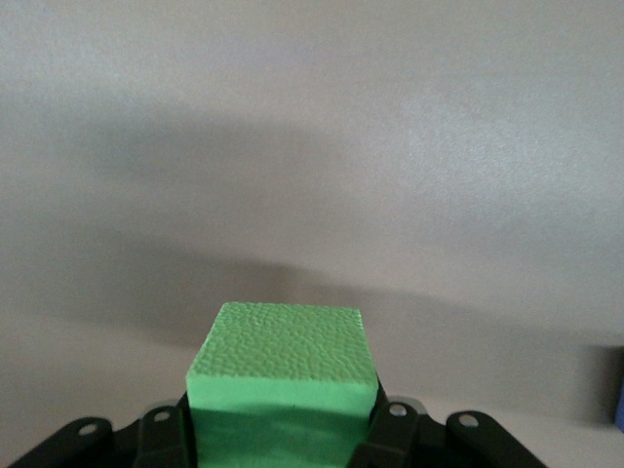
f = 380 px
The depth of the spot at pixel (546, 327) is 9.1 inches.
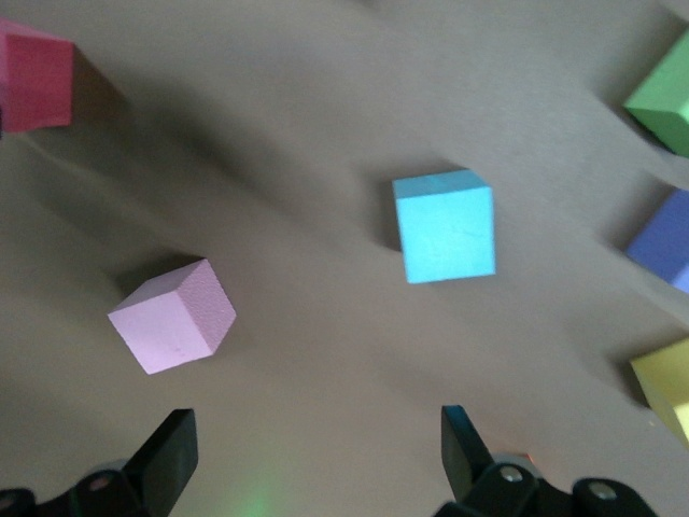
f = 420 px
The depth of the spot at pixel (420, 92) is 11.4 inches.
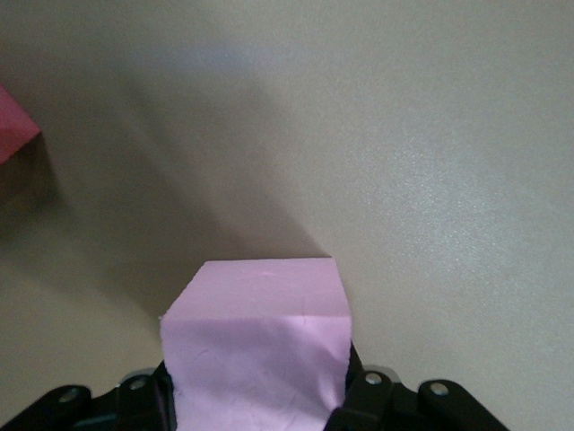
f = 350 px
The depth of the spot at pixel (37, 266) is 6.6 inches.
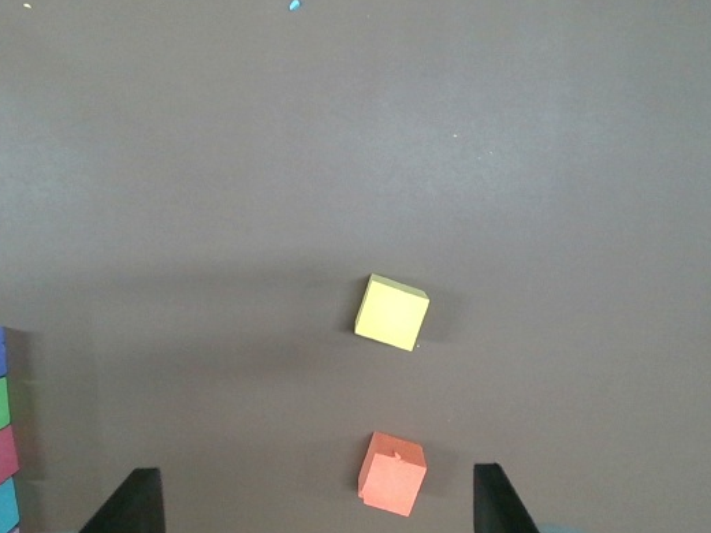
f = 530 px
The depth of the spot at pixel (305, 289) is 23.8 inches.
